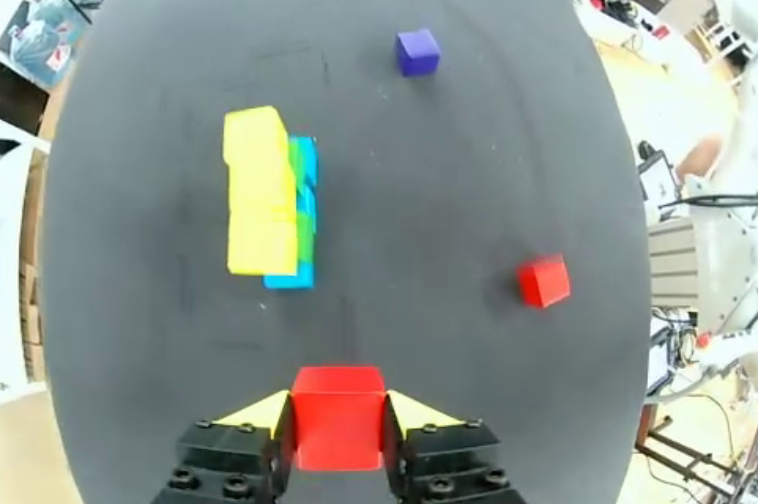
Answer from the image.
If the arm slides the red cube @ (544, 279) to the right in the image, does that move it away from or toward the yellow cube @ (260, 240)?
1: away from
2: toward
1: away from
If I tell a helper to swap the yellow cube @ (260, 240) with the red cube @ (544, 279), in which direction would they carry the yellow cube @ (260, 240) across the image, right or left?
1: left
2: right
2: right
